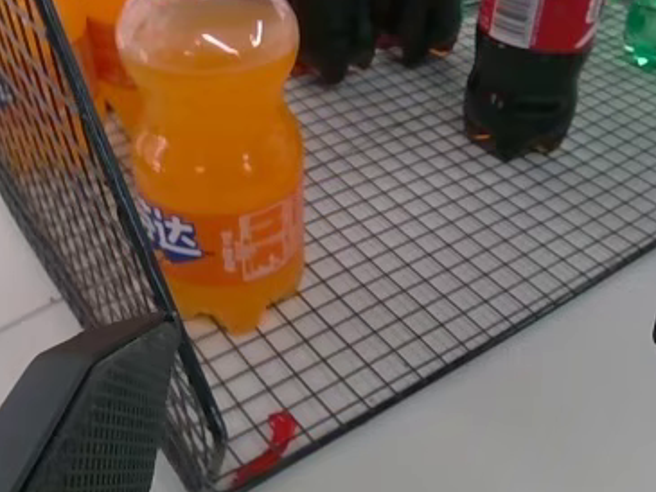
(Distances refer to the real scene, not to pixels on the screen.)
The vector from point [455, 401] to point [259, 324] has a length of 9 cm.
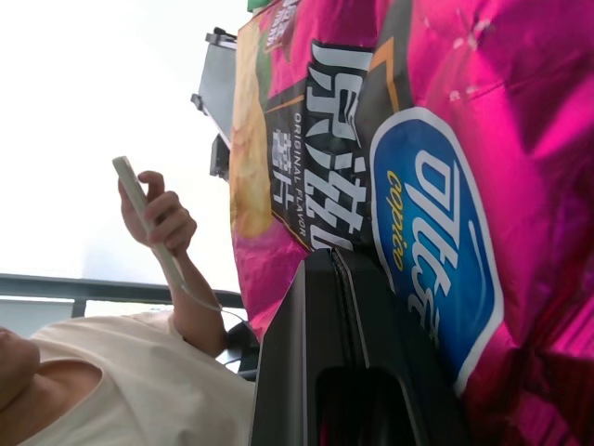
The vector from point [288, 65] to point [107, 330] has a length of 60 cm.
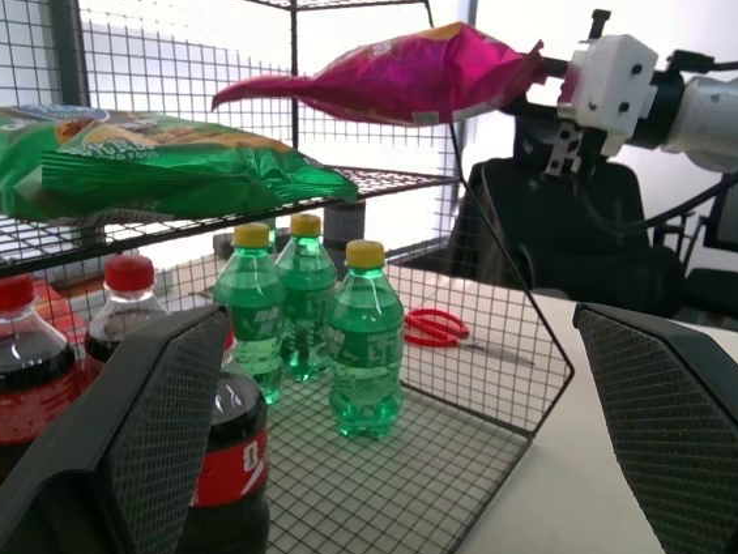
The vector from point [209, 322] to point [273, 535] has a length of 28 cm.
